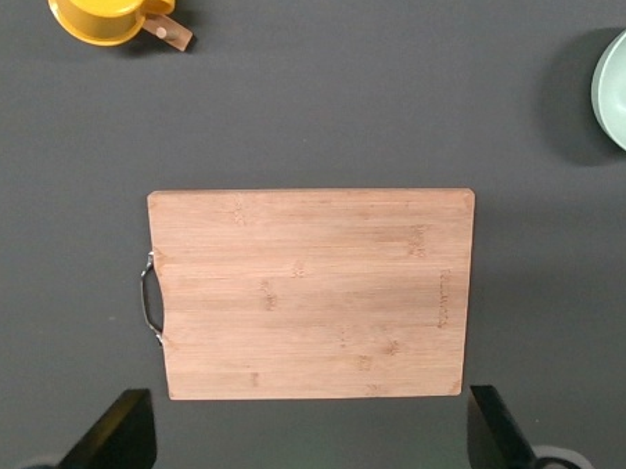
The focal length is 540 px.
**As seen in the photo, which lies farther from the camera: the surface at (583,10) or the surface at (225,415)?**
the surface at (225,415)

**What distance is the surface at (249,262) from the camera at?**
56.6cm

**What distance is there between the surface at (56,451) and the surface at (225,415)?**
20.6cm

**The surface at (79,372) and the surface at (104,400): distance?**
4.3cm

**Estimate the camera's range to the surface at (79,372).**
62.1cm

